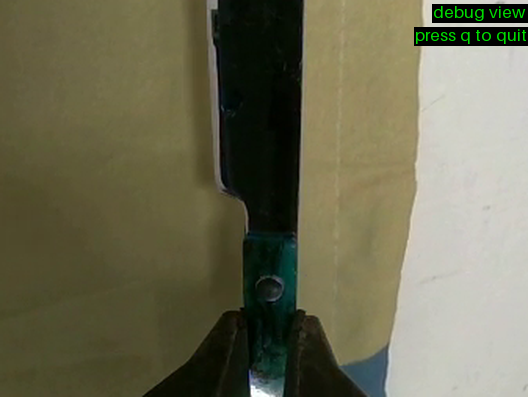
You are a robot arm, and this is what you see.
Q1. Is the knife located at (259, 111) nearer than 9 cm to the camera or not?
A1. no

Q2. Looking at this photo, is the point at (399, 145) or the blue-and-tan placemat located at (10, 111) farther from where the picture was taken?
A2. point at (399, 145)

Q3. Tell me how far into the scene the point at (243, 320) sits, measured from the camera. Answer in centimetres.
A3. 13.3

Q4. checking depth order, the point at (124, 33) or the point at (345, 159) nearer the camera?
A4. point at (124, 33)

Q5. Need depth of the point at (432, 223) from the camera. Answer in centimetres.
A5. 18.6

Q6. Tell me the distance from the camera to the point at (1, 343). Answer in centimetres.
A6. 12.9

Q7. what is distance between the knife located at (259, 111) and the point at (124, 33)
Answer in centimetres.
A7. 2.9

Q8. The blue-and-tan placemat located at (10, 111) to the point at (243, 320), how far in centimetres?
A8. 6.2

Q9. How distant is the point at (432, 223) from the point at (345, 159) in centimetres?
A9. 4.6

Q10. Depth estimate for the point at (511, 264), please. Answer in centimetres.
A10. 21.6

